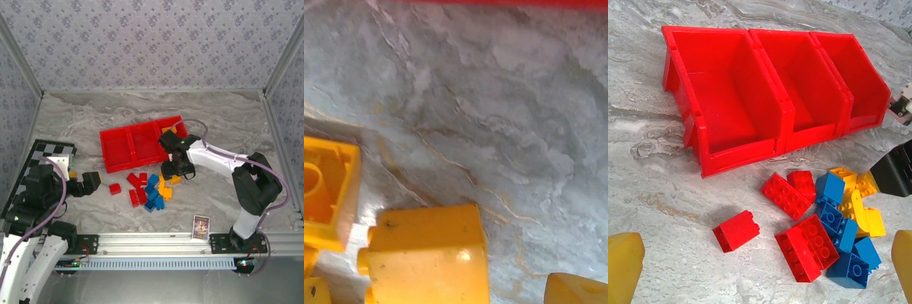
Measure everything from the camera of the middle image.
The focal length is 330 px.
[request] Side offset from my fingertips to the orange-yellow lego near (426, 264)?
[reply] left: 0.3cm
[request] Give the depth of the orange-yellow lego near (426, 264) relative to the camera.
[reply] 10.4cm
